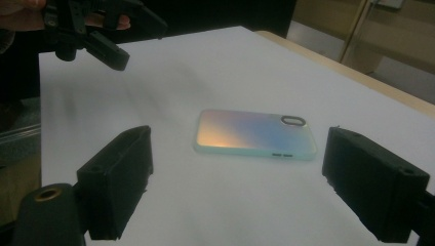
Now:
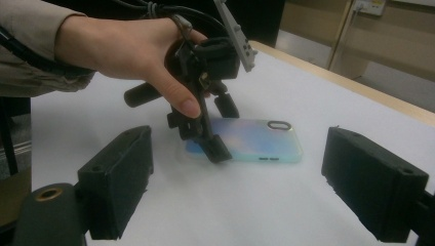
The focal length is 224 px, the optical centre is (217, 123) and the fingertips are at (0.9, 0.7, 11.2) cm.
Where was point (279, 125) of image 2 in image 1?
[293, 120]
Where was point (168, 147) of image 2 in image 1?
[177, 138]
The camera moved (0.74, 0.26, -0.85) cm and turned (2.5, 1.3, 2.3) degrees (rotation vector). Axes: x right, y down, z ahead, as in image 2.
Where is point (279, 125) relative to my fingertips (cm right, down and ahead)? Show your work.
Same point in image 1: (293, 120)
Lens distortion: small
With the camera's turn undone = (293, 120) rotated by (-2.5, -1.3, -2.3) degrees = (287, 127)
Parallax in x = 287 - 279 = 8 px, too small to triangulate
Depth by eye ≈ 33.1 cm
Right of the camera = (x - centre x) · depth / focal length = (279 - 217) · 33.1 / 224 = 9.2 cm
Down from the camera = (y - centre y) · depth / focal length = (125 - 123) · 33.1 / 224 = 0.3 cm
From the fingertips = (right, down, depth) - fingertips = (9.2, 0.3, 33.1) - (0.9, 0.7, 11.2) = (8.3, -0.4, 21.9) cm
Between the fingers? no
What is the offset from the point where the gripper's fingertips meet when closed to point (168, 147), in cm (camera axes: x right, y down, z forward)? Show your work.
Same point in image 1: (177, 138)
Lens distortion: small
With the camera's turn undone = (177, 138) rotated by (-2.5, -1.3, -2.3) degrees = (172, 150)
Parallax in x = 172 - 168 = 4 px, too small to triangulate
Depth by eye ≈ 28.7 cm
Right of the camera = (x - centre x) · depth / focal length = (168 - 217) · 28.7 / 224 = -6.3 cm
Down from the camera = (y - centre y) · depth / focal length = (147 - 123) · 28.7 / 224 = 3.1 cm
From the fingertips = (right, down, depth) - fingertips = (-6.3, 3.1, 28.7) - (0.9, 0.7, 11.2) = (-7.2, 2.4, 17.5) cm
Between the fingers? no
